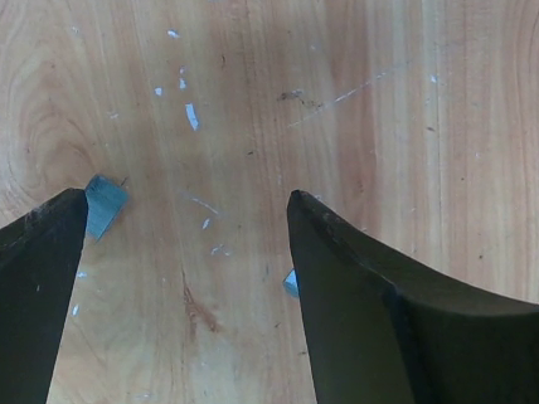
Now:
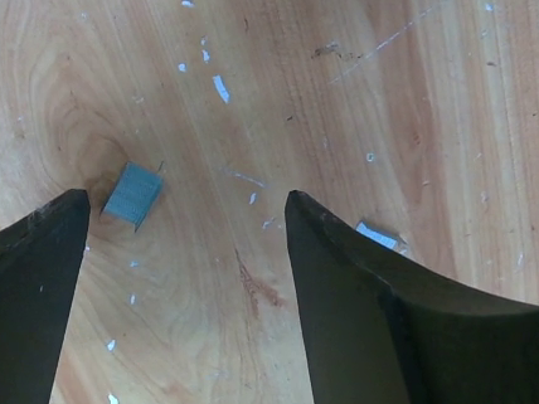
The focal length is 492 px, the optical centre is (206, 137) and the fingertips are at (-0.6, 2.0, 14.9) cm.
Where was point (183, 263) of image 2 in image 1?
[130, 279]
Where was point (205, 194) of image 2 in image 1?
[162, 214]
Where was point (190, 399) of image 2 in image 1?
out of view
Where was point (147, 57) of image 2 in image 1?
[128, 76]
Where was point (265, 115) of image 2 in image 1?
[228, 146]
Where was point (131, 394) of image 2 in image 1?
out of view
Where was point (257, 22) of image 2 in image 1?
[233, 60]
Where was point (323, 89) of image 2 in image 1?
[283, 131]
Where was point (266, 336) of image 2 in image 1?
[199, 361]
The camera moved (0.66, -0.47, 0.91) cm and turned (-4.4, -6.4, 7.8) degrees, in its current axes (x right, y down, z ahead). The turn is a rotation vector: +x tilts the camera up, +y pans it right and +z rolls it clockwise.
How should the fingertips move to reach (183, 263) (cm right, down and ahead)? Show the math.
Match in image 1: (130, 279)
Lens distortion: small
Corrected for the turn = (130, 279) rotated by (4.4, 6.4, -7.8) degrees = (203, 243)
Parallax in x = 203 − 183 = 20 px
Pixels from centre = 203 − 206 = -3 px
Depth = (focal length × move right − pixels from centre × move ahead) ÷ parallax = (492 × 0.66 − (-3) × 0.91) ÷ 20 = (324.72 − (-2.73)) ÷ 20 = 327.45 ÷ 20 = 16.4 cm
Right of the camera = (x − centre x) × depth ÷ focal length = (183 − 206) × 16.4 ÷ 492 = -0.8 cm
Down from the camera = (y − centre y) × depth ÷ focal length = (263 − 137) × 16.4 ÷ 492 = 4.2 cm
Offset = (right, down, depth) − fingertips = (-0.8, 4.2, 16.4) − (-0.6, 2.0, 14.9) = (-0.2, 2.2, 1.5) cm
Between the fingers? no
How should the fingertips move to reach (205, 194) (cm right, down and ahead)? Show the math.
Match in image 1: (162, 214)
Lens distortion: small
Corrected for the turn = (162, 214) rotated by (4.4, 6.4, -7.8) degrees = (225, 177)
Parallax in x = 225 − 205 = 20 px
Pixels from centre = 225 − 206 = 19 px
Depth = (focal length × move right − pixels from centre × move ahead) ÷ parallax = (492 × 0.66 − 19 × 0.91) ÷ 20 = (324.72 − 17.29) ÷ 20 = 307.43 ÷ 20 = 15.4 cm
Right of the camera = (x − centre x) × depth ÷ focal length = (205 − 206) × 15.4 ÷ 492 = 0.0 cm
Down from the camera = (y − centre y) × depth ÷ focal length = (194 − 137) × 15.4 ÷ 492 = 1.8 cm
Offset = (right, down, depth) − fingertips = (0.0, 1.8, 15.4) − (-0.6, 2.0, 14.9) = (0.6, -0.2, 0.5) cm
Between the fingers? yes
